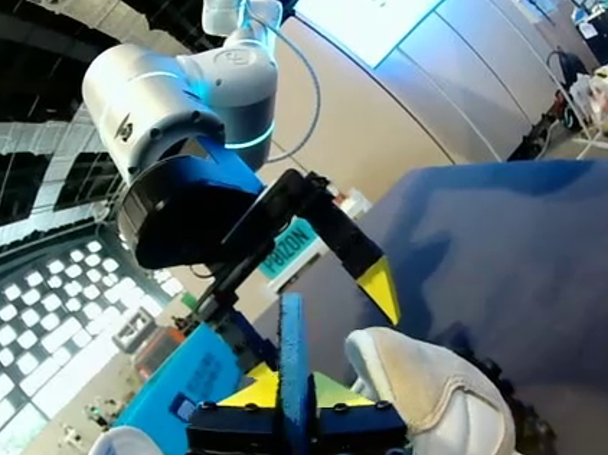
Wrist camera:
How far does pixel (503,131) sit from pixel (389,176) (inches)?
That's roughly 39.1 inches.
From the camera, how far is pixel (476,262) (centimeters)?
Pixel (476,262) sits about 27.9 centimeters away.
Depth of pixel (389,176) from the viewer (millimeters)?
Somewhere near 2001 millimeters.
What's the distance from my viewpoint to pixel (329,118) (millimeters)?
Somewhere near 1974 millimeters.
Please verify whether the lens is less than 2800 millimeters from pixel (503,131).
yes
